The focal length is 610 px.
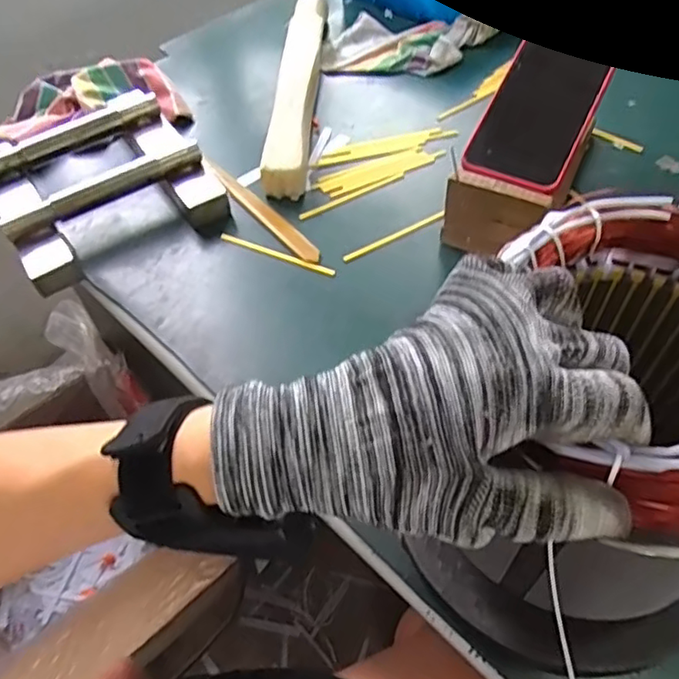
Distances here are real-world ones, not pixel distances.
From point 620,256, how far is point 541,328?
0.370 feet

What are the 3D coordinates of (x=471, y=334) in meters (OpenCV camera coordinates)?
(0.045, -0.002, 0.206)

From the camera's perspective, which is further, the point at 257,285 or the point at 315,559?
the point at 315,559

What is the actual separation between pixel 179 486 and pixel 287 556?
2.934 feet

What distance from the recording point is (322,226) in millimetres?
534

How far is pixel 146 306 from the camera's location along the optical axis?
0.49 meters

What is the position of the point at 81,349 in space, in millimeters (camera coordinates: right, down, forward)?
(-365, 14, 848)

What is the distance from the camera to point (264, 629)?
3.262 ft

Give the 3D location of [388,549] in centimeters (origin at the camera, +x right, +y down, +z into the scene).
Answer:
(2.9, 12.5, 35.7)

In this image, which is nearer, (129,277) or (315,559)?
(129,277)

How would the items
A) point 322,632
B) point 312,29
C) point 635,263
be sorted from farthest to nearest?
point 322,632 > point 312,29 > point 635,263

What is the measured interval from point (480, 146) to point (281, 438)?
376mm

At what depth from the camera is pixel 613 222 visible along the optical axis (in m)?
0.27

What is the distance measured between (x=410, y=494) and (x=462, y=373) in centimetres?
4.3

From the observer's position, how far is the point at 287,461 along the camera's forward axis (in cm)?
20.4

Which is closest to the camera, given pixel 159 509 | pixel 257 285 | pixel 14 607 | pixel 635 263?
pixel 159 509

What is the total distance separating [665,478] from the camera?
0.20 m

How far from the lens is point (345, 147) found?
599mm

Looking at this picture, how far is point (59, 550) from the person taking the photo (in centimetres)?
24.7

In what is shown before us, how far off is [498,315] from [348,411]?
0.203 feet

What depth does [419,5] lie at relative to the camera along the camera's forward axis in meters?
0.73

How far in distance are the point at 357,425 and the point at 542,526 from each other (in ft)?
0.23

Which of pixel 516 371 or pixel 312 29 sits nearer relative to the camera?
pixel 516 371
